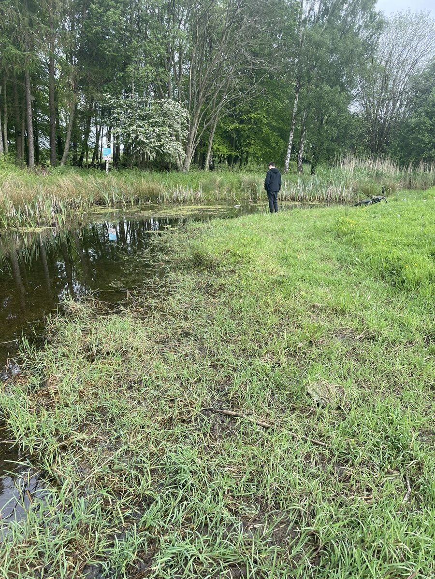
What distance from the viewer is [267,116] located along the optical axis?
26.9 m

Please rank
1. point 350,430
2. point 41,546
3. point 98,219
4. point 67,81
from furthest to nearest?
point 67,81
point 98,219
point 350,430
point 41,546

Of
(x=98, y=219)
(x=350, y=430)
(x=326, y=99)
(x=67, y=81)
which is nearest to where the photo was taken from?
(x=350, y=430)

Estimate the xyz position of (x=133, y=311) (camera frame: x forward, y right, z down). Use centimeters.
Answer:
(389, -105, 28)

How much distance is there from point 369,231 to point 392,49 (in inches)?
1272

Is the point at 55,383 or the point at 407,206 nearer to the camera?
the point at 55,383

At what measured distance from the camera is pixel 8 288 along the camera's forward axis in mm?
4754

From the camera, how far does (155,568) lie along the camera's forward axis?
130 centimetres

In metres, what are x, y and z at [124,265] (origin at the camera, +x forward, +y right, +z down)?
(5.99, -1.80, -0.46)

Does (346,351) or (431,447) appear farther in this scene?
(346,351)

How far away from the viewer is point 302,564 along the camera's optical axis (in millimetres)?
1311

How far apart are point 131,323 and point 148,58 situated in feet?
67.3

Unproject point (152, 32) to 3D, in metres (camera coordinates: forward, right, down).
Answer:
(17.25, -3.59, -14.33)

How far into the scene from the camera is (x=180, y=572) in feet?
4.36

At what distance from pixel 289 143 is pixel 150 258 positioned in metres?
21.7

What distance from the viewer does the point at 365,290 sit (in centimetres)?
393

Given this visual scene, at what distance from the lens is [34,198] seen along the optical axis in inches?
350

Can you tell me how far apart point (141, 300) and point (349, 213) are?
6.48m

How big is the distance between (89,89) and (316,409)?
23811 mm

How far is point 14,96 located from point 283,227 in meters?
23.1

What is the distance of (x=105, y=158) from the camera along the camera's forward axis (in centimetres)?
1647

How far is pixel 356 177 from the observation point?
15711mm

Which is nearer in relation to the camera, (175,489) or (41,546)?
(41,546)
